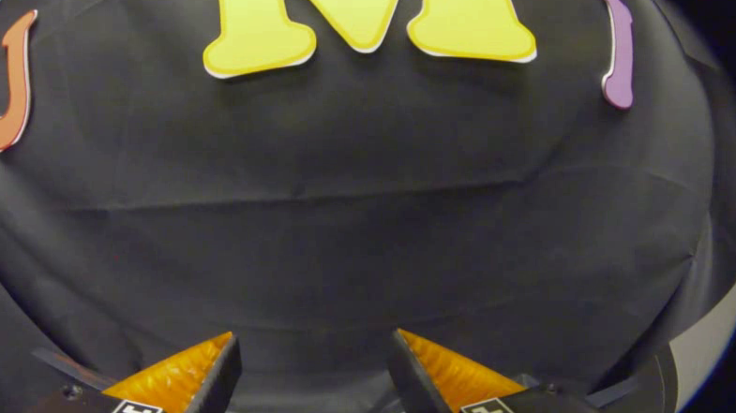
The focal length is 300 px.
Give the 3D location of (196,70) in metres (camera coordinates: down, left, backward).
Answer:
(-0.174, 0.175, -0.255)

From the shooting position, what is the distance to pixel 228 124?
0.29 metres

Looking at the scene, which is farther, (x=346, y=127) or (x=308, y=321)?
(x=308, y=321)

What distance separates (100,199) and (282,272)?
31.9 centimetres

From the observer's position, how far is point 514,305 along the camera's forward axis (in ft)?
1.68

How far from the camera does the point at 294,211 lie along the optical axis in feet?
1.19

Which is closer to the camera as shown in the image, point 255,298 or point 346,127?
point 346,127

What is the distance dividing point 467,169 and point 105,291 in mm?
712

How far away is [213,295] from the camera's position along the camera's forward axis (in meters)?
0.44

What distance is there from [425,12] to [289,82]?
0.17 meters

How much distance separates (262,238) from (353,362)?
408mm

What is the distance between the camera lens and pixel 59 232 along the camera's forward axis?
34.2 cm

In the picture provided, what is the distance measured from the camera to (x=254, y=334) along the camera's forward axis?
50.5 cm

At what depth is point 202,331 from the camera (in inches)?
19.82

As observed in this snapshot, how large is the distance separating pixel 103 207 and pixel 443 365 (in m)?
0.49

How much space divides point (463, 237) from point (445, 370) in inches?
12.41

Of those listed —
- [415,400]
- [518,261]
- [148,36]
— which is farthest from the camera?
[518,261]

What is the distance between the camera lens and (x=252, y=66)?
25.7cm

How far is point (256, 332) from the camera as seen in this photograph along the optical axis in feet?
1.64

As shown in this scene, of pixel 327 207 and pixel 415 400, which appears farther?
pixel 327 207

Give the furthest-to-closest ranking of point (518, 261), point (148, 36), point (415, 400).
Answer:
point (518, 261)
point (148, 36)
point (415, 400)

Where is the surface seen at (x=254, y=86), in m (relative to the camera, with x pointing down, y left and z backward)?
(-0.146, 0.112, -0.275)

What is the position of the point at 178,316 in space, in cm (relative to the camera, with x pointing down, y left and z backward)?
(25.0, 36.7, -47.3)
